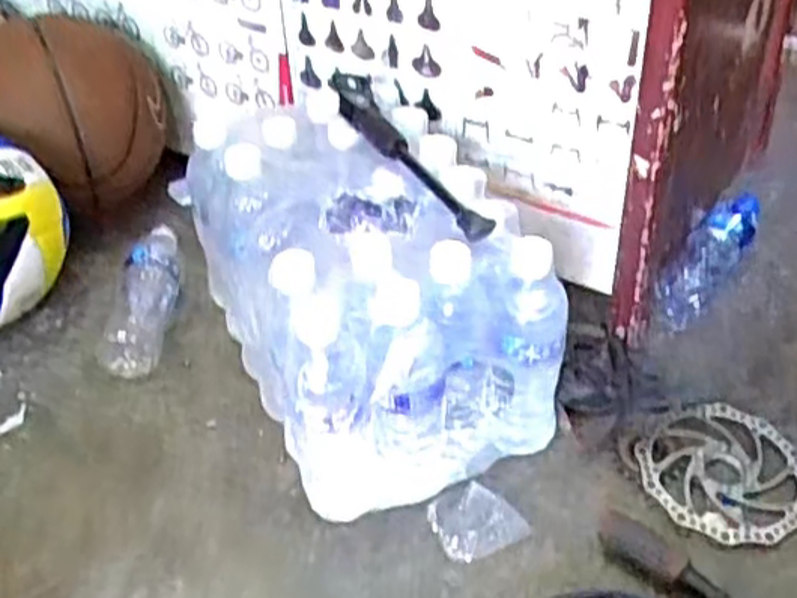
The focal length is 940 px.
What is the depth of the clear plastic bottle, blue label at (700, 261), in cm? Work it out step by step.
Endpoints: (752, 192), (661, 330)
Real size ~ 18.2 cm
Size in the image = sqrt((752 - 661)**2 + (330 - 192)**2) = 165 px
Distance from the camera = focal length * real size / size in the image = 940 * 18.2 / 165 = 103.7 cm
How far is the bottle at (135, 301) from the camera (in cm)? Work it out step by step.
Endpoints: (168, 226), (120, 377)
Real size ~ 16.8 cm
Size in the image = sqrt((168 - 120)**2 + (377 - 226)**2) = 158 px
Distance from the camera = focal length * real size / size in the image = 940 * 16.8 / 158 = 99.9 cm
